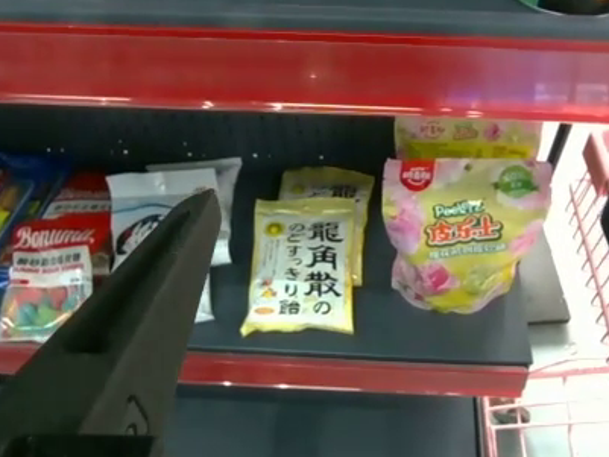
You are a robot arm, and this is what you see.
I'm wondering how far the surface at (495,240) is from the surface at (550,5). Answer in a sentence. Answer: That's roughly 319 mm.
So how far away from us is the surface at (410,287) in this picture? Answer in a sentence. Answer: The surface at (410,287) sits about 591 mm away.
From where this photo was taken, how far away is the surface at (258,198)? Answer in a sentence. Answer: It's about 728 mm away.
